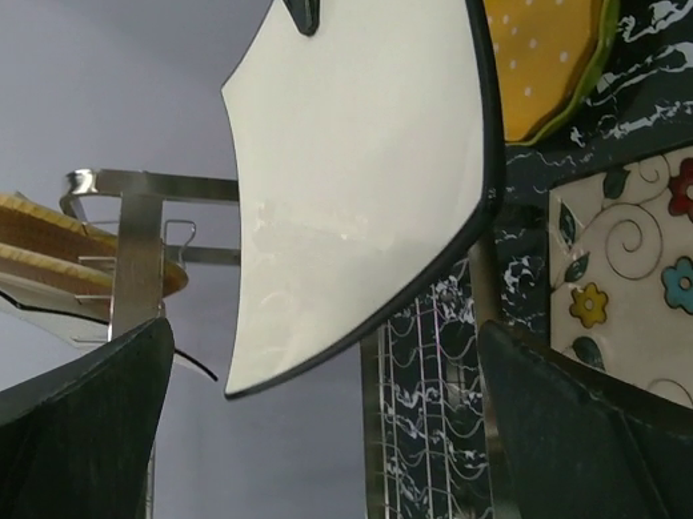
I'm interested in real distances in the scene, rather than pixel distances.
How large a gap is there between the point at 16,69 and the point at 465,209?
77.0 cm

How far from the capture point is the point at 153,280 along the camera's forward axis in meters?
0.373

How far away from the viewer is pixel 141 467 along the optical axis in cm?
11.8

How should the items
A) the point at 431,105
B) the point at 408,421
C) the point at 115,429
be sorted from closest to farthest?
the point at 115,429 < the point at 431,105 < the point at 408,421

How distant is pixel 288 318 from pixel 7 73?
2.222 ft

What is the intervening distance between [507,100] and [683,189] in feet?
0.729

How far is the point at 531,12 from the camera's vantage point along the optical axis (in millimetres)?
475

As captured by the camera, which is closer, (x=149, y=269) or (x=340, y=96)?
(x=340, y=96)

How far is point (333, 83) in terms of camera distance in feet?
0.714

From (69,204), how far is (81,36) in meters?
0.438

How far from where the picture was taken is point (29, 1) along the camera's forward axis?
69.9cm

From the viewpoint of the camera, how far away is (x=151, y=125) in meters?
0.733

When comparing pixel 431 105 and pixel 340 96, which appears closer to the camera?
pixel 431 105

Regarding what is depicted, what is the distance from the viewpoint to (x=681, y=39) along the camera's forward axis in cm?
36.3

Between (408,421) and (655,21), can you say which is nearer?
(655,21)

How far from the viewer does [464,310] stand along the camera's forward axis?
607 mm

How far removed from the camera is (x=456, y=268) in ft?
2.054

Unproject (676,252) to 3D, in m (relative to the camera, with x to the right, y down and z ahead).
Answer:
(0.211, -0.005, 0.334)

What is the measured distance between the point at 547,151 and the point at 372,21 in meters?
0.348

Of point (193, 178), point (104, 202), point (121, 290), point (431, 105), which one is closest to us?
point (431, 105)

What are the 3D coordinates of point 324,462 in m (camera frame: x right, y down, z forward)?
(-0.033, 0.299, 0.762)

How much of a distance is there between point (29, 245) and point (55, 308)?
0.273 feet

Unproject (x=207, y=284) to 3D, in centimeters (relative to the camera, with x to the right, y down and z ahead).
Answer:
(-19.8, 3.5, 73.4)
